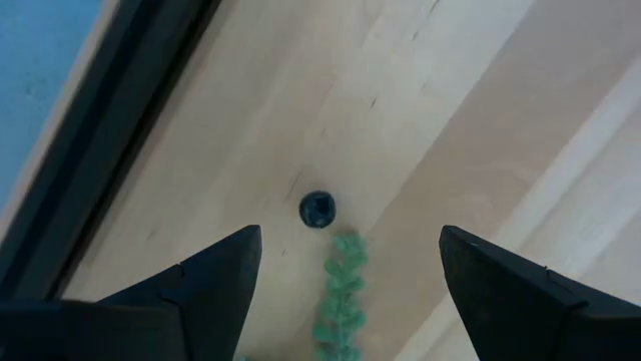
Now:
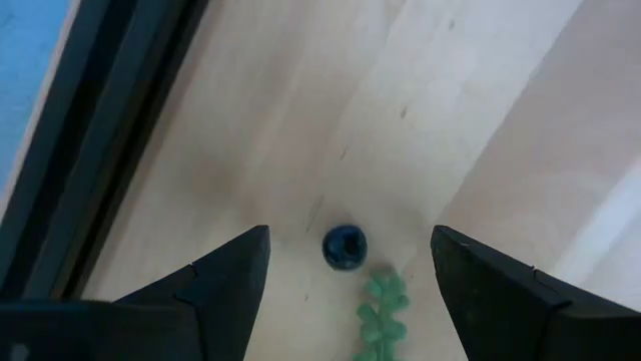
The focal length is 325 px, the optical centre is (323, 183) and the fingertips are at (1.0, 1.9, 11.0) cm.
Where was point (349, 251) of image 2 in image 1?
[321, 211]
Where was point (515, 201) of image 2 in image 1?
[462, 180]
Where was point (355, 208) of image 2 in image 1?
[328, 177]
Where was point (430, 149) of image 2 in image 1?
[394, 133]
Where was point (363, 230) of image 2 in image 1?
[333, 195]
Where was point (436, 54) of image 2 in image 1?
[402, 58]
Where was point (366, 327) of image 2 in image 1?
[331, 280]
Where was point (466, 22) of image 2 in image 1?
[427, 34]
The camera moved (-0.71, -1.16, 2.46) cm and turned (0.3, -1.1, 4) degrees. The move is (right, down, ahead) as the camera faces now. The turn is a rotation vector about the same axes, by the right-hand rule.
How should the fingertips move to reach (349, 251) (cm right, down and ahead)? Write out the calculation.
Same point in image 1: (321, 211)
Lens distortion: small
Corrected for the turn = (321, 211) rotated by (-0.3, 1.1, -4) degrees = (329, 213)
Parallax in y = 213 - 251 = -38 px
Pixels from centre = 213 - 183 = 30 px
Depth = (focal length * move down - pixels from centre * move ahead) / parallax = (325 * (-1.16) - 30 * 2.46) / (-38) = (-377 - 73.8) / (-38) = -450.8 / (-38) = 11.9 cm
Right of the camera = (x - centre x) * depth / focal length = (349 - 323) * 11.9 / 325 = 1.0 cm
Down from the camera = (y - centre y) * depth / focal length = (251 - 183) * 11.9 / 325 = 2.5 cm
Offset = (right, down, depth) - fingertips = (1.0, 2.5, 11.9) - (1.0, 1.9, 11.0) = (0.0, 0.6, 0.9) cm
Between the fingers? maybe
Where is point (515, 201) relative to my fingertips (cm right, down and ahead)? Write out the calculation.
Same point in image 1: (462, 180)
Lens distortion: small
Corrected for the turn = (462, 180) rotated by (-0.3, 1.1, -4) degrees = (469, 172)
Parallax in x = 469 - 515 = -46 px
Pixels from centre = 469 - 323 = 146 px
Depth = (focal length * move right - pixels from centre * move ahead) / parallax = (325 * (-0.71) - 146 * 2.46) / (-46) = (-230.75 - 359.16) / (-46) = -589.91 / (-46) = 12.8 cm
Right of the camera = (x - centre x) * depth / focal length = (515 - 323) * 12.8 / 325 = 7.6 cm
Down from the camera = (y - centre y) * depth / focal length = (201 - 183) * 12.8 / 325 = 0.7 cm
Offset = (right, down, depth) - fingertips = (7.6, 0.7, 12.8) - (1.0, 1.9, 11.0) = (6.6, -1.2, 1.8) cm
Between the fingers? no
